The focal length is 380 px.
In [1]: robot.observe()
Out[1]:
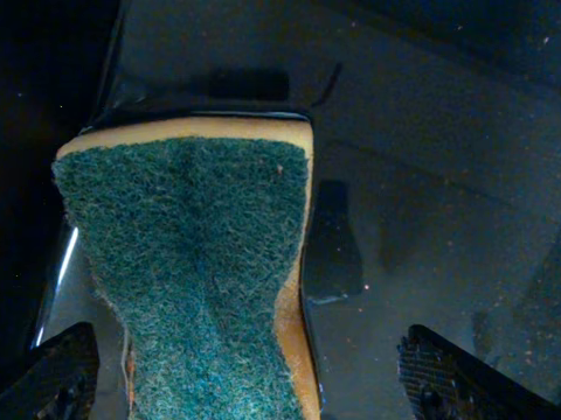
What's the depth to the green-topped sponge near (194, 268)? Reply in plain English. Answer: The scene depth at the green-topped sponge near (194, 268) is 8.4 cm.
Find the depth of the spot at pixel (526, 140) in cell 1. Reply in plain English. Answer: The distance from the camera to the spot at pixel (526, 140) in cell 1 is 11.6 cm.
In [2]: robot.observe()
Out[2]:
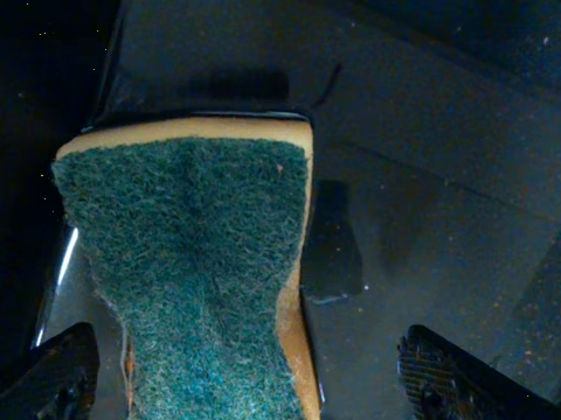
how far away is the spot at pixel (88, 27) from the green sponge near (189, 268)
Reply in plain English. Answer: The straight-line distance between the green sponge near (189, 268) and the spot at pixel (88, 27) is 6.3 cm.
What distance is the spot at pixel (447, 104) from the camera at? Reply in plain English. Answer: The spot at pixel (447, 104) sits 10.9 cm from the camera.
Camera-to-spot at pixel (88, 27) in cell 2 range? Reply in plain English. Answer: The spot at pixel (88, 27) in cell 2 appears at a camera distance of 8.7 cm.
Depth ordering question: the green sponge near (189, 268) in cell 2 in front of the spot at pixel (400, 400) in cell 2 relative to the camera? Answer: yes
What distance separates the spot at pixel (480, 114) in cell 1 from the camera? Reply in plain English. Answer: The camera sees the spot at pixel (480, 114) in cell 1 at a depth of 11.2 cm.
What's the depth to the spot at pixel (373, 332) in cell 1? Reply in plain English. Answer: Looking through the camera, the spot at pixel (373, 332) in cell 1 is about 12.5 cm away.
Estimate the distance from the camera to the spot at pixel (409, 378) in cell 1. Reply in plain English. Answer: The camera is separated from the spot at pixel (409, 378) in cell 1 by 9.3 cm.
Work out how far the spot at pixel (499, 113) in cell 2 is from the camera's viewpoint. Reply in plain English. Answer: The spot at pixel (499, 113) in cell 2 appears at a camera distance of 11.2 cm.
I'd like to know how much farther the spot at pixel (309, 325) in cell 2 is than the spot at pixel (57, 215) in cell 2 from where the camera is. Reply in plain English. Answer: The camera's distance to the spot at pixel (309, 325) in cell 2 is greater than its distance to the spot at pixel (57, 215) in cell 2 by 2.4 cm.
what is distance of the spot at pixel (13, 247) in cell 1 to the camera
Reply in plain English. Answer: The range from the camera to the spot at pixel (13, 247) in cell 1 is 8.3 cm.
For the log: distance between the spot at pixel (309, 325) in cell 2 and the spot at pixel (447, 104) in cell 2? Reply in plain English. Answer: Taking depth into account, the spot at pixel (309, 325) in cell 2 and the spot at pixel (447, 104) in cell 2 are 7.7 cm apart.
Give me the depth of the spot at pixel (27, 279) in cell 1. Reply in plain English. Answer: The distance between the lens and the spot at pixel (27, 279) in cell 1 is 9.3 cm.
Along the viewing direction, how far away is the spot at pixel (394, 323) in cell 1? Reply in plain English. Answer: The scene depth at the spot at pixel (394, 323) in cell 1 is 12.5 cm.
